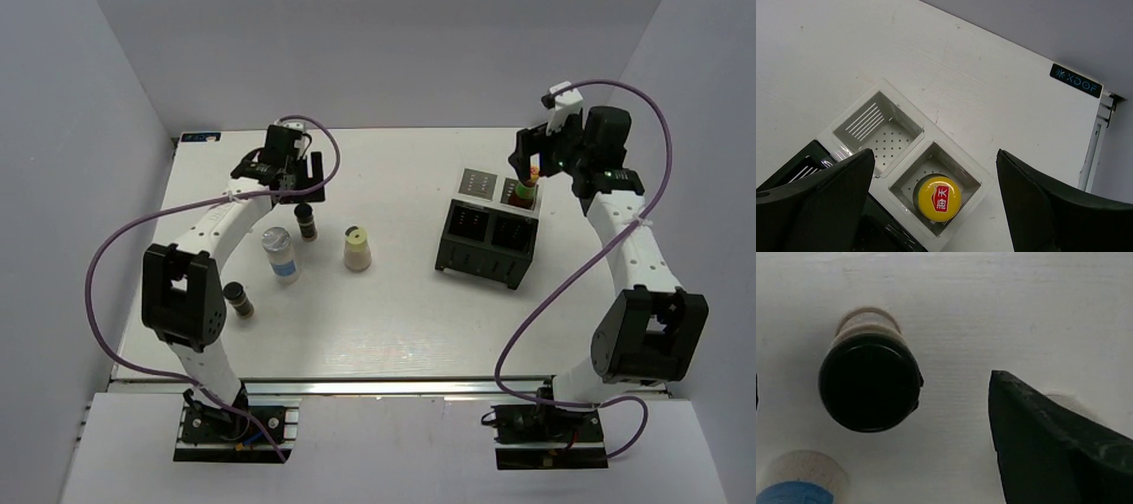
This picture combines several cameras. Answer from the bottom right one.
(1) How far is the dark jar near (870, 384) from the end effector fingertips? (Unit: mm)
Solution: ~31 millimeters
